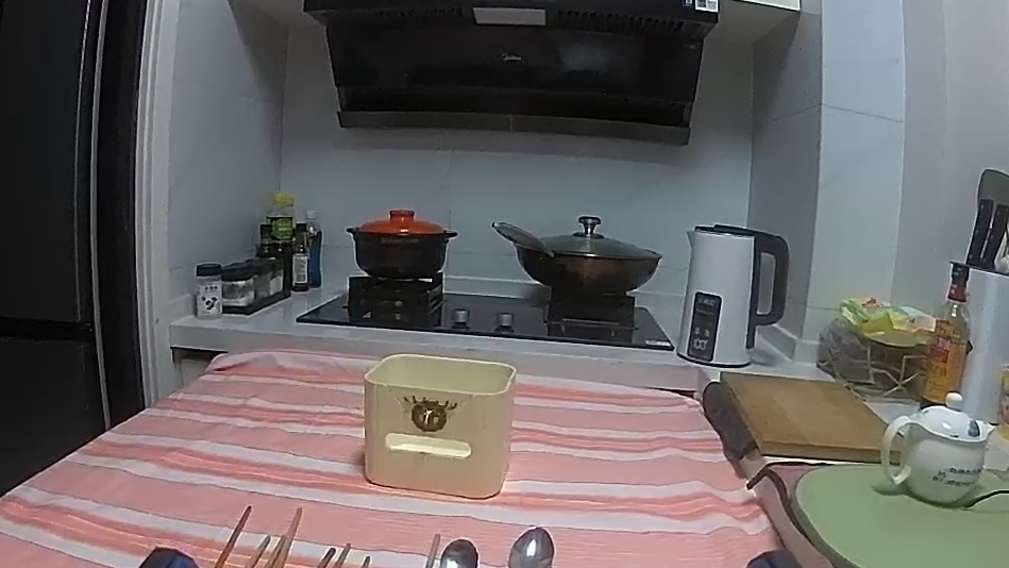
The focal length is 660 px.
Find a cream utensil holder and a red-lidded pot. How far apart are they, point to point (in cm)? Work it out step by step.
Cream utensil holder: at (440, 417), depth ≈ 71.4 cm
Red-lidded pot: at (393, 249), depth ≈ 140.2 cm
Gap across the image ≈ 32.8 cm
Depth gap = 140.2 - 71.4 = 68.8 cm
Distance = √(gap across the image² + depth gap²) = √(32.8² + 68.8²) = 76.2 cm
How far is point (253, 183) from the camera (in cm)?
156.0
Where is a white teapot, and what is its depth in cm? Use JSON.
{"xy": [943, 455], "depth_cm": 52.6}
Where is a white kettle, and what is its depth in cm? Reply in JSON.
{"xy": [724, 278], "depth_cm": 107.8}
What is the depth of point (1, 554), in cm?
50.4
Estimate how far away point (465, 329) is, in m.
1.294
